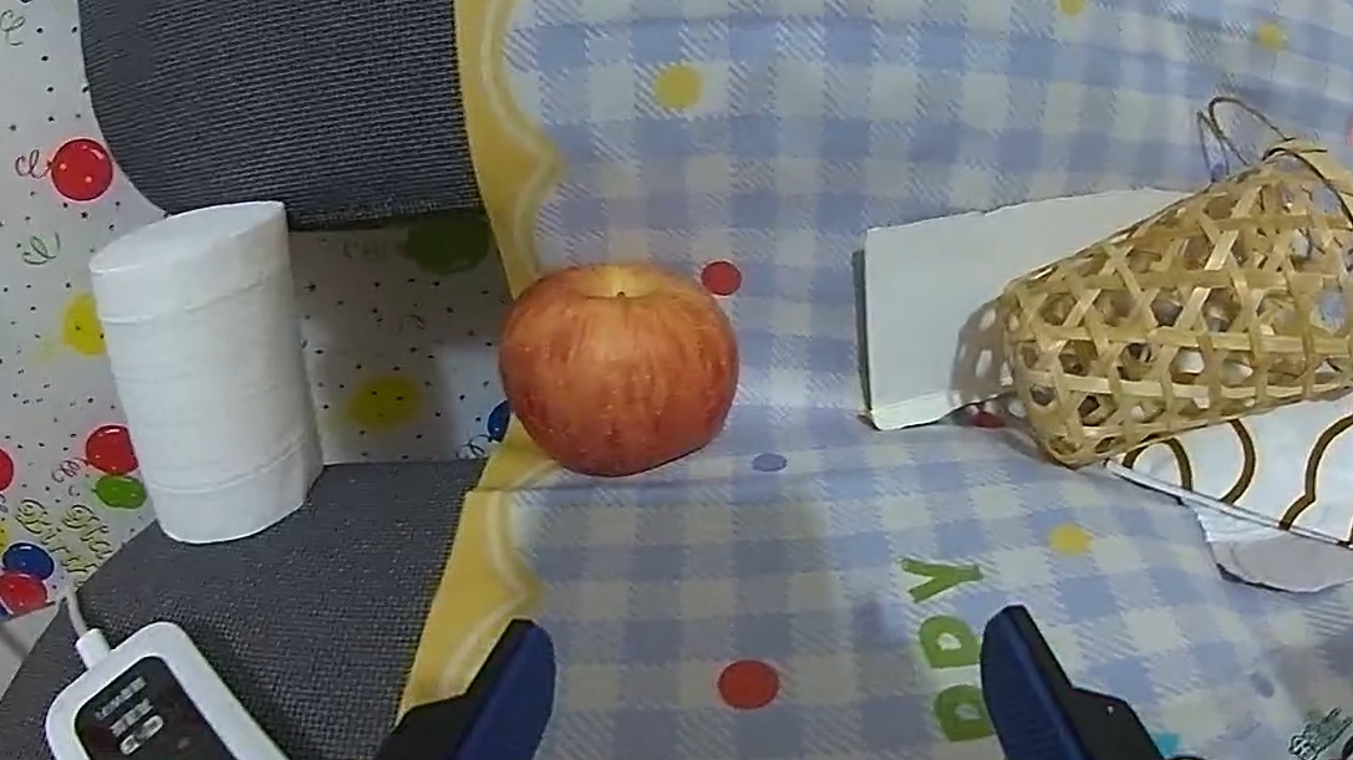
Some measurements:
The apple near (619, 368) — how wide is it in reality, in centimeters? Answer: 8.0
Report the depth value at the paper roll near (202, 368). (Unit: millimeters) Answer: 193
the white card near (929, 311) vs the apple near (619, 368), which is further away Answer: white card
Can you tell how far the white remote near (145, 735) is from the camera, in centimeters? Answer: 13.9
